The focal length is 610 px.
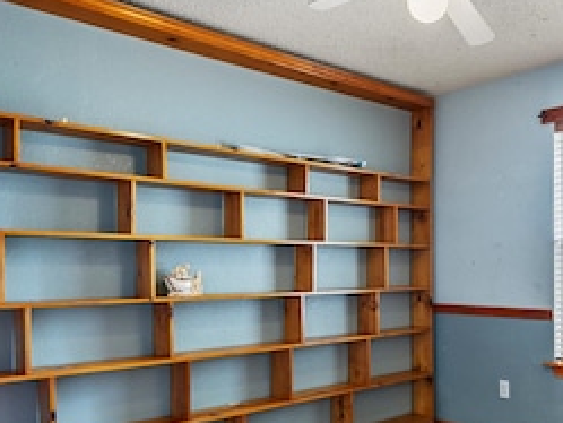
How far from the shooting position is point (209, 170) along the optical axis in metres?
3.74

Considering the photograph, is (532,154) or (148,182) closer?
(148,182)

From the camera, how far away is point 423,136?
468 centimetres

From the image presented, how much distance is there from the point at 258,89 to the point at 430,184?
5.01 ft

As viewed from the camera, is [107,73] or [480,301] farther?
[480,301]

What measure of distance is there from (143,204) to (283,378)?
1.34 meters

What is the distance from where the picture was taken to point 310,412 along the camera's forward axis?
4.00m

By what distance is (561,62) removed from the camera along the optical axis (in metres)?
3.78

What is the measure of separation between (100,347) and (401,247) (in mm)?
2159

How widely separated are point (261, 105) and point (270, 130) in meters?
0.16

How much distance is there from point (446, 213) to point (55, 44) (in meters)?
2.73

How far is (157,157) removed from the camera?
341 cm

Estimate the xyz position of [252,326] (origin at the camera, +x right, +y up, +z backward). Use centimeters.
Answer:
(-15, -73, -382)

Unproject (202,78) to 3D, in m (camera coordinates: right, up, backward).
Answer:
(-0.41, 0.75, -3.76)

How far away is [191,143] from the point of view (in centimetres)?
351

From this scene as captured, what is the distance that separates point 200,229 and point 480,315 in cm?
206

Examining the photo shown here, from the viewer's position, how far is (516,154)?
4021mm

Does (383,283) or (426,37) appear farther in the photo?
(383,283)

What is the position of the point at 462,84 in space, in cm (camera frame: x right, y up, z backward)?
(135, 92, -439)

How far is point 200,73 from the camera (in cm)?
375

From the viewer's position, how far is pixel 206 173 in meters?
3.73
